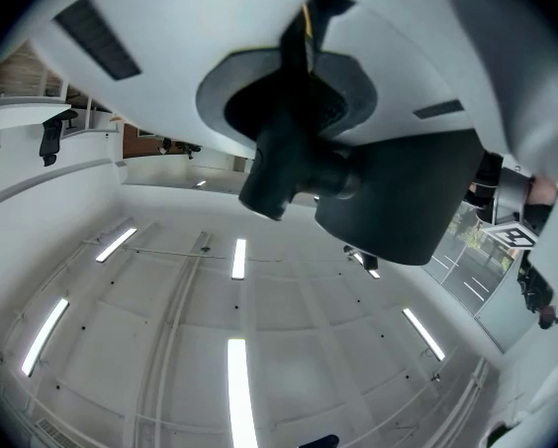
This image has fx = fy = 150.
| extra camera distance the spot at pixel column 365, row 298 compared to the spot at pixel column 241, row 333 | 1.32 m |
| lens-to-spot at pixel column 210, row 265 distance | 3.46 m |
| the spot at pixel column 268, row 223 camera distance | 4.67 m |
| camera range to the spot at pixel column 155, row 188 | 3.60 m |
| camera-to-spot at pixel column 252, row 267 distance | 3.88 m |
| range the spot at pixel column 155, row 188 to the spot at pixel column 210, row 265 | 2.76 m |
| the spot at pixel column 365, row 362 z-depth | 1.93 m |
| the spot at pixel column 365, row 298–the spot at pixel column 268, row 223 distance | 3.63 m |
